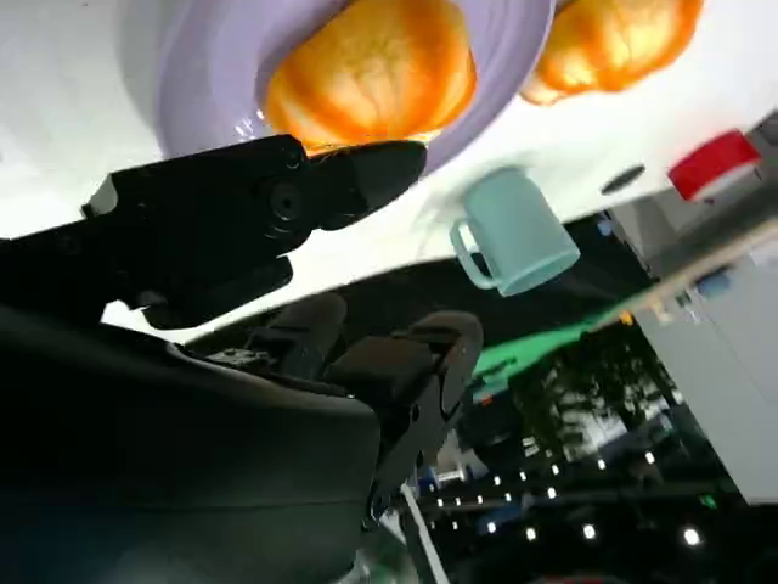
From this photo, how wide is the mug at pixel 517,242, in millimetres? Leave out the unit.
93
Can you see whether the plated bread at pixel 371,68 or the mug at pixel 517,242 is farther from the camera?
mug
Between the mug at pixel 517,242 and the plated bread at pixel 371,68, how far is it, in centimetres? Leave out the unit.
24.1
